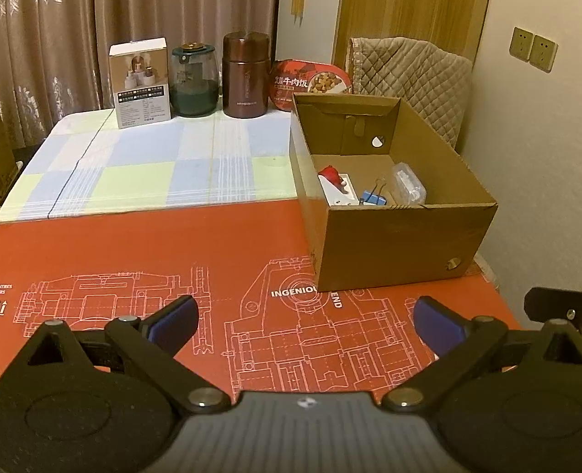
point-to-point distance the red food bowl at (x=310, y=83)–the open cardboard box at (x=407, y=240) ... 0.544 metres.
point-to-point distance the brown flask at (x=246, y=77)–the white carton at (x=139, y=83) ... 0.245 metres.
point-to-point distance the spot at (x=367, y=154)–the red printed sheet at (x=155, y=255) ... 0.450 metres.
point-to-point distance the spot at (x=340, y=252)–the spot at (x=139, y=462) ... 0.336 metres.
point-to-point distance the spot at (x=530, y=189)–the spot at (x=579, y=255) ... 0.248 metres.
point-to-point distance the spot at (x=45, y=359)–the spot at (x=505, y=210) ... 1.124 metres.
the brown flask at (x=246, y=77) camera range ... 0.705 metres.
